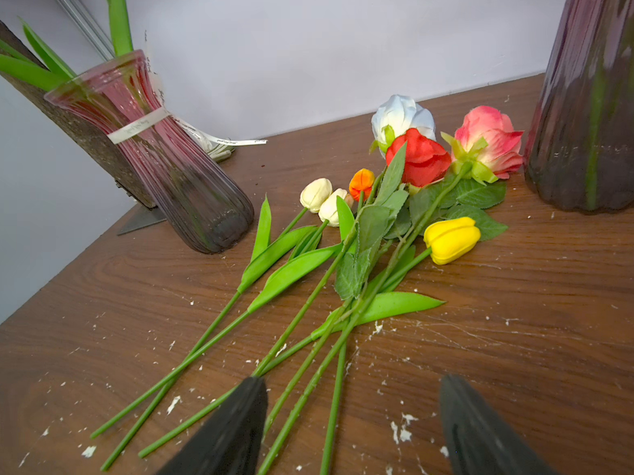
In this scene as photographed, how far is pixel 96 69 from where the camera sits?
282 mm

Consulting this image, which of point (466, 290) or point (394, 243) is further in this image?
point (394, 243)

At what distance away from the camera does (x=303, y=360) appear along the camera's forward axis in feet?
0.779

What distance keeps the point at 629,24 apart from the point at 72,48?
0.948 m

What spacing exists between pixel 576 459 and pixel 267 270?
0.293 meters

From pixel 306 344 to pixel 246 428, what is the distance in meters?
0.175

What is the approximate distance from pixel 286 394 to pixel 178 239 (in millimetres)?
390

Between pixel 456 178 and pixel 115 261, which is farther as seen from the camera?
pixel 115 261

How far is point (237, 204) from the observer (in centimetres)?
39.6

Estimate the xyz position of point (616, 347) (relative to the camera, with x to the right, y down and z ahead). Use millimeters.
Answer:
(180, 62, 148)

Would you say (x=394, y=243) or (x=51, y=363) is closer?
(x=394, y=243)

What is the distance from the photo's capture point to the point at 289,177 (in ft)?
1.641

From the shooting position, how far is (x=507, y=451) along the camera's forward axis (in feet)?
0.190

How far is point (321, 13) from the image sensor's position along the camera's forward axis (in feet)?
1.548

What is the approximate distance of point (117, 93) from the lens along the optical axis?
11.53 inches

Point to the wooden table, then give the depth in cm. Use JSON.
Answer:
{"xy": [572, 309], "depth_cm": 17.1}

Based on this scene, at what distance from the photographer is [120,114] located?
303mm

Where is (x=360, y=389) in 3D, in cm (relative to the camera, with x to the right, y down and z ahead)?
(3.3, 10.5, 19.9)
